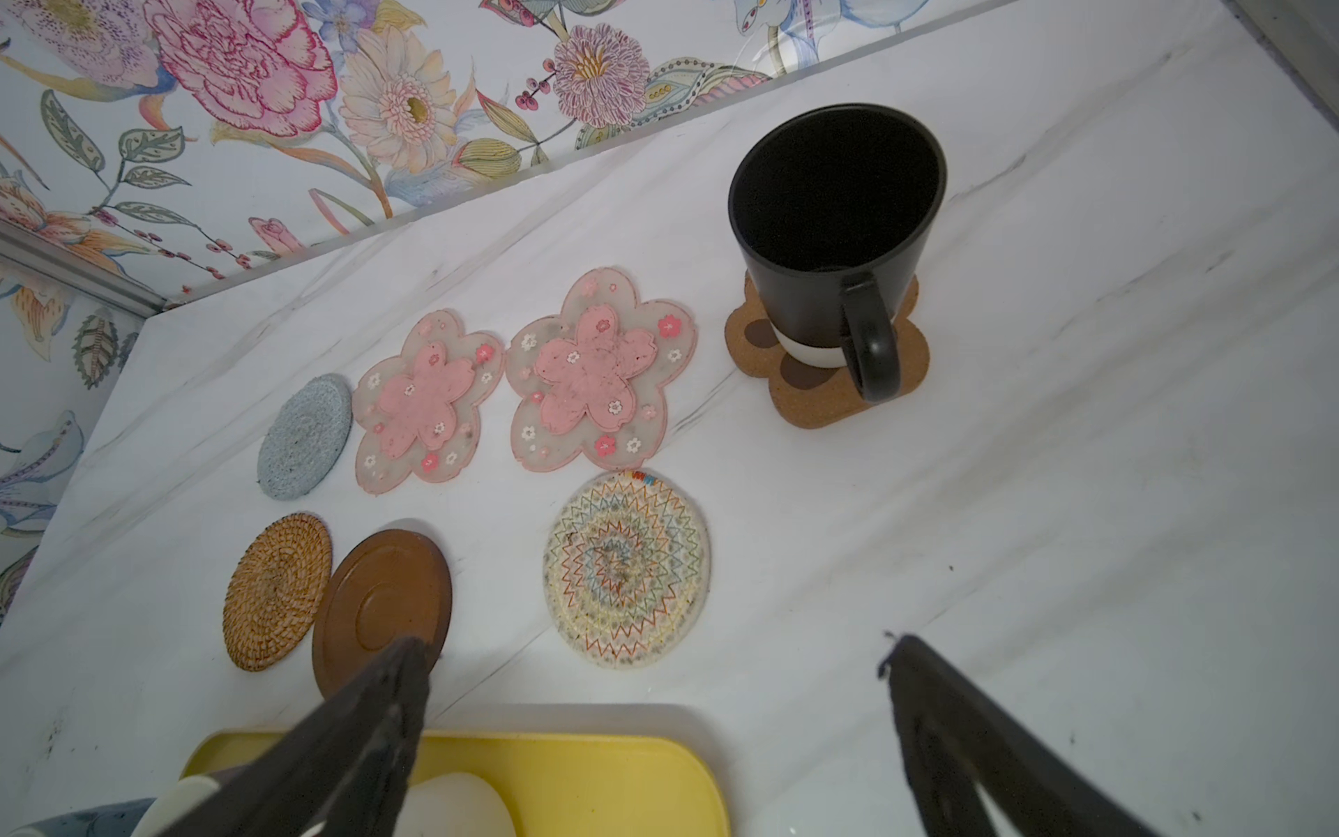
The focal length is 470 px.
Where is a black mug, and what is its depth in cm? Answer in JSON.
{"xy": [839, 184], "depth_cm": 24.1}
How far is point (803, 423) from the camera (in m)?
0.27
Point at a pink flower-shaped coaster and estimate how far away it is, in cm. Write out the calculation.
Location: (593, 361)
Edge pixels: (559, 466), (626, 276)
Span in pixels = √((626 − 559)² + (466 − 276)²) = 201 px
Actual span ≈ 14.3 cm
Distance = focal length × actual span / span in pixels = 470 × 14.3 / 201 = 33.4 cm
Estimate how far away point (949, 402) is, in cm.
25.4
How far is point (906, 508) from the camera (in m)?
0.24
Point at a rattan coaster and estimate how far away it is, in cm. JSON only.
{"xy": [281, 577], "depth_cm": 36.9}
